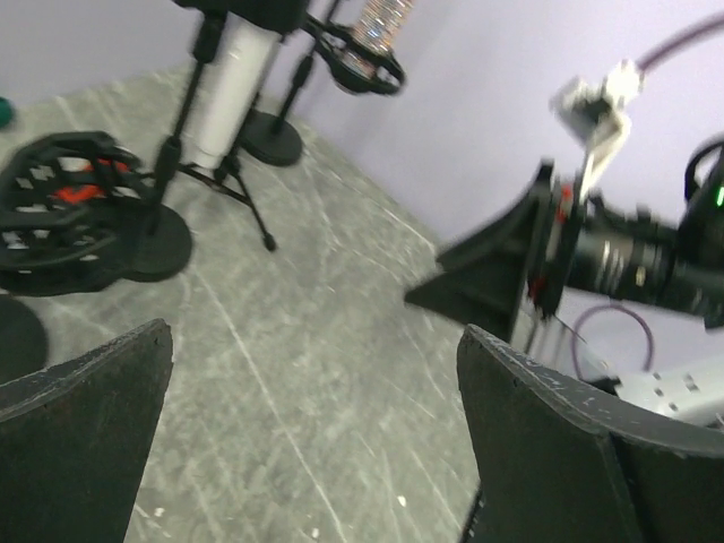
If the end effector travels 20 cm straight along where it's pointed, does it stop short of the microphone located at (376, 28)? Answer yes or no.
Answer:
yes
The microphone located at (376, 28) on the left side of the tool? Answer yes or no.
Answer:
no
